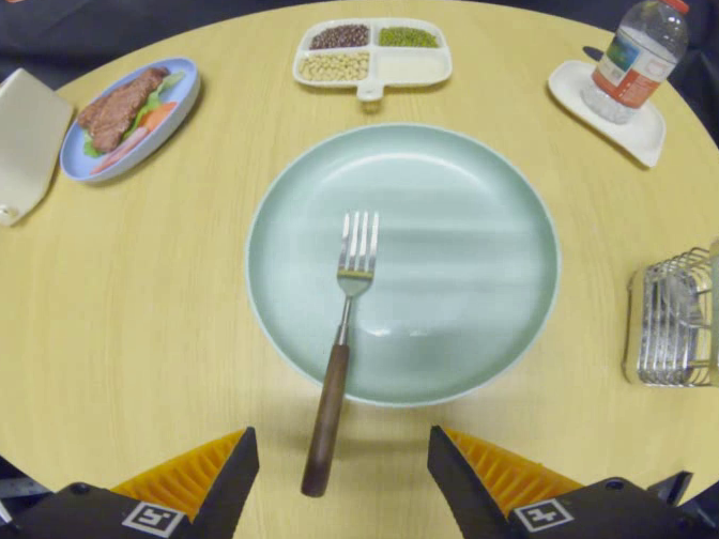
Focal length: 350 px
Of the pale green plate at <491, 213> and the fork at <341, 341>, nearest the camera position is the fork.
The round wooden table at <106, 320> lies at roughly twenty-four centimetres from the camera.
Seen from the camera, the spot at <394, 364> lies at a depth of twenty-one centimetres.
